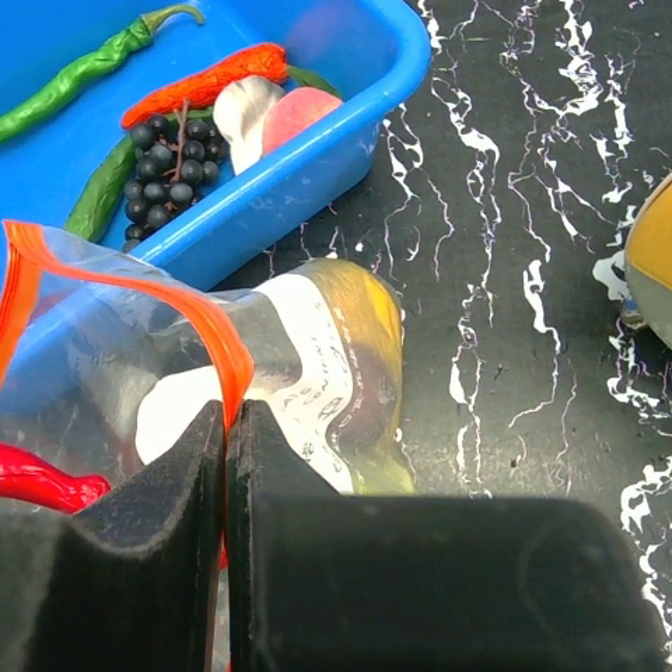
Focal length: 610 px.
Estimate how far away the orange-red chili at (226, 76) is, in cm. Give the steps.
True size ≈ 13.4 cm
Endpoints: (128, 109), (286, 57)
Apparent size = √((286 − 128)² + (109 − 57)²) = 166 px
Depth = focal length × true size / apparent size = 610 × 13.4 / 166 = 49.2 cm
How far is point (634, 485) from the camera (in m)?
0.367
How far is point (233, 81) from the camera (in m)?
0.447
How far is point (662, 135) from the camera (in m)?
0.428
